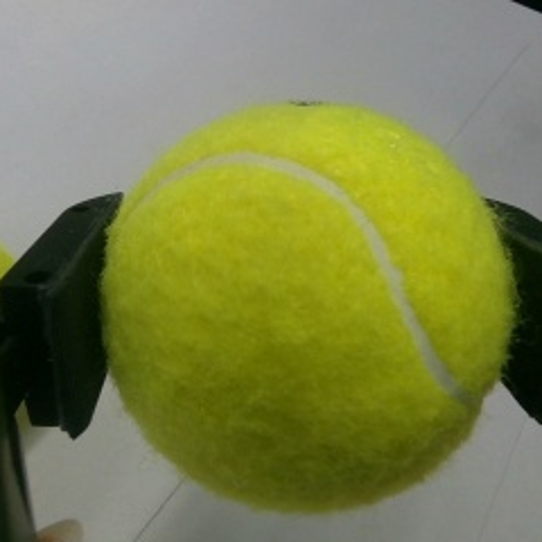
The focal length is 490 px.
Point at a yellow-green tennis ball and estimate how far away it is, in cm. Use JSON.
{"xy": [308, 283], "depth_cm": 5.0}
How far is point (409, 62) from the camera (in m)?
0.337
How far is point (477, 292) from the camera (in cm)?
5.6
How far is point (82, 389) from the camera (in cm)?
8.0
